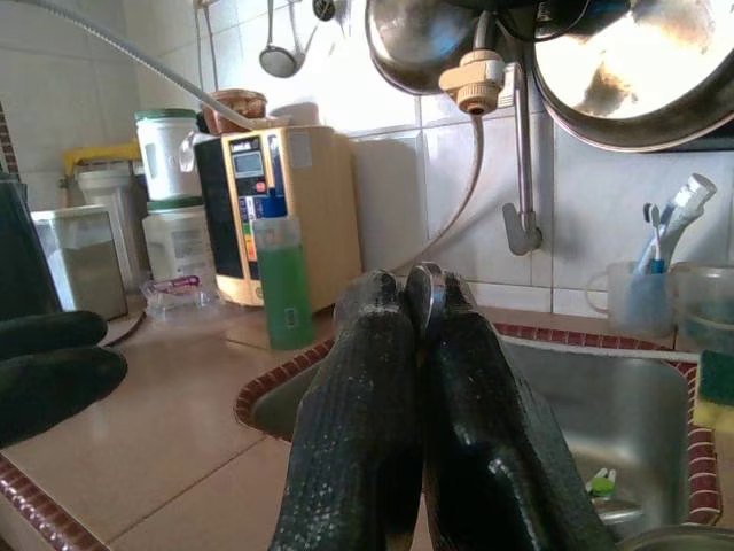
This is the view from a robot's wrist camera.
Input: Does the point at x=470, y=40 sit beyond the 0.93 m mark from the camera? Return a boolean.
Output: false
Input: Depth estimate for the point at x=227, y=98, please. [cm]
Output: 73.0 cm
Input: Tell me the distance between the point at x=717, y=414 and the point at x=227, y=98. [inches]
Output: 28.6 in
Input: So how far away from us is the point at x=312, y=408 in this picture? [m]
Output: 0.062 m
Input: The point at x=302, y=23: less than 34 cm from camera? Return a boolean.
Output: false
